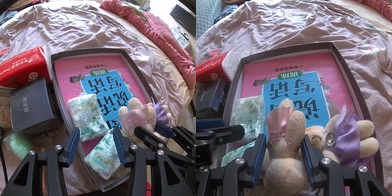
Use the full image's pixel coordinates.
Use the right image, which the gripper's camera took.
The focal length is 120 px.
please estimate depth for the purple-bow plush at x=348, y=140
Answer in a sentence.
Its depth is about 10.5 centimetres.
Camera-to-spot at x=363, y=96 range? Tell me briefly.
Close to 19.3 centimetres.
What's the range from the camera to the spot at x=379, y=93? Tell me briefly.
Approximately 18.9 centimetres.
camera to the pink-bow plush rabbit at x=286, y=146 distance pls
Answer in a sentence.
I'd say 10.2 centimetres.
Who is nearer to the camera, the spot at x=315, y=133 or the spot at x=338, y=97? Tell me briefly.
Closer: the spot at x=315, y=133
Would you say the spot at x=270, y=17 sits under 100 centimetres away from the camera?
Yes
